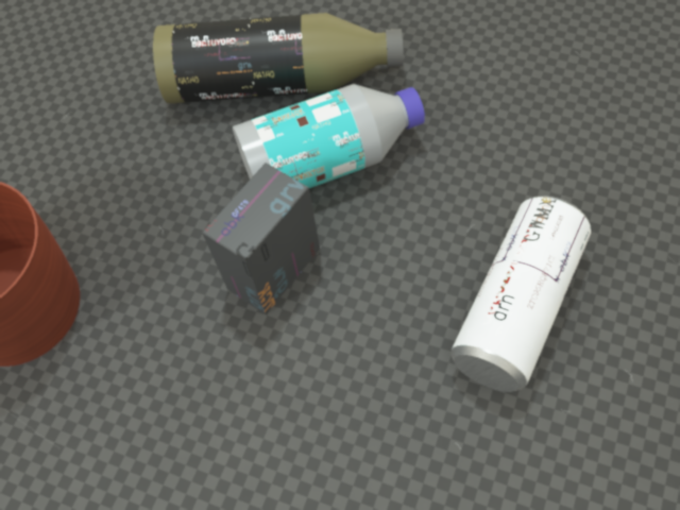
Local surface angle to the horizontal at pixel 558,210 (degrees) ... 1
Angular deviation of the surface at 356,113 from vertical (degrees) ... 71
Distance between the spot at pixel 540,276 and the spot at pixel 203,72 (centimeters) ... 31.2
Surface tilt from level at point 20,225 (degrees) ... 85
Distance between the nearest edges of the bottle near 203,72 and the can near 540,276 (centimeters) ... 16.4
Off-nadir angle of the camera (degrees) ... 29
